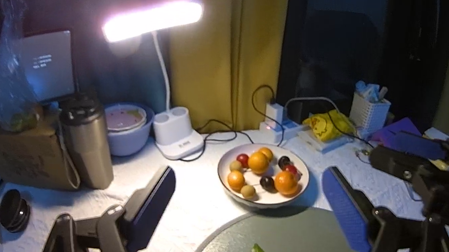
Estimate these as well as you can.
**Question:** If a gripper meant to grasp the leftmost of the orange at (285, 180) or the desk lamp in the image slipped onto the other one, which did it end up grasping?
**Answer:** the orange

**Question:** Numbering the items starting from the image's right edge, which gets number 1, the orange at (285, 180) or the desk lamp?
**Answer:** the orange

**Question:** Ranked by vertical place in the image, with rank 1 nearest the top edge, which of the desk lamp or the orange at (285, 180) has the lower-numbered rank?
**Answer:** the desk lamp

